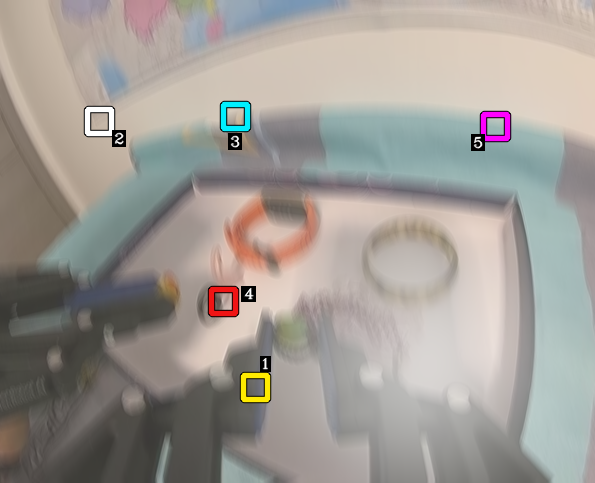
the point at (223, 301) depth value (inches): 7.5
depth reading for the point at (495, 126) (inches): 8.0
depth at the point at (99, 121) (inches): 21.6
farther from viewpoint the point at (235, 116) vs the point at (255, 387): point at (235, 116)
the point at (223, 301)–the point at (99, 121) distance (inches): 26.1
